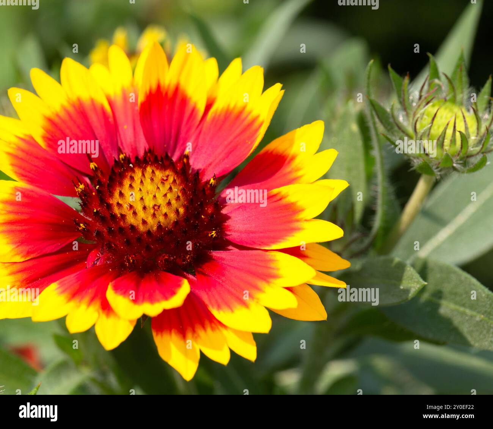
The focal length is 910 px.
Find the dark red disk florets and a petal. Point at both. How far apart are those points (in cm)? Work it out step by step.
Dark red disk florets: at (151, 213), depth: about 17.6 cm
Petal: at (247, 286), depth: about 16.3 cm
Offset across the image: about 2.3 cm
Depth offset = 17.6 - 16.3 = 1.3 cm
Distance = sqrt(offset across the image^2 + depth offset^2) = sqrt(2.3^2 + 1.3^2) = 2.6 cm
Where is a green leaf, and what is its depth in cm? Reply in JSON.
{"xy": [381, 179], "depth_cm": 18.8}
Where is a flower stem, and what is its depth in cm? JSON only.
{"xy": [409, 212], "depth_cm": 18.6}
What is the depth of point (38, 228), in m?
0.17
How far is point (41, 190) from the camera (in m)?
0.18
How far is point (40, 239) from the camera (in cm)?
17.2
